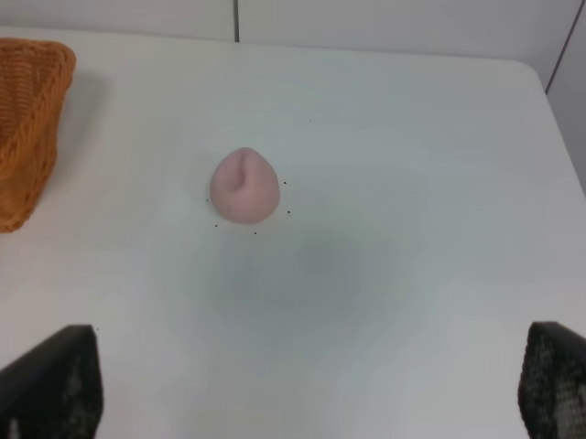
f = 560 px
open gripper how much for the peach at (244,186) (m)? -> Approx. 0.064 m
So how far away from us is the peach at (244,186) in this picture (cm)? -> Approx. 48.0 cm
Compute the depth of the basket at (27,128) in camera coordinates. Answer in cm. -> Approx. 44.3 cm
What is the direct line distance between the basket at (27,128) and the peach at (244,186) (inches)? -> Approx. 6.9 in
